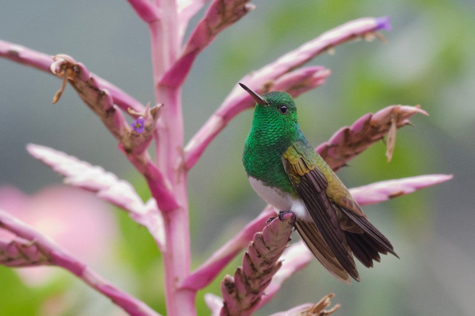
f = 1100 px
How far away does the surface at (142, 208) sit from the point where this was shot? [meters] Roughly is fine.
Looks like 0.44 m.

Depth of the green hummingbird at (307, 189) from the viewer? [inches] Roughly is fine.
About 15 in.

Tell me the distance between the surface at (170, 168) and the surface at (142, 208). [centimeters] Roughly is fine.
Roughly 3 cm in a straight line.

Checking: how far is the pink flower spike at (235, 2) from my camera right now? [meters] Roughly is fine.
It's roughly 0.38 m from the lens.

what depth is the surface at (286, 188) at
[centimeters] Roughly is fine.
It's 39 cm away.

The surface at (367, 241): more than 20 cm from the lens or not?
yes

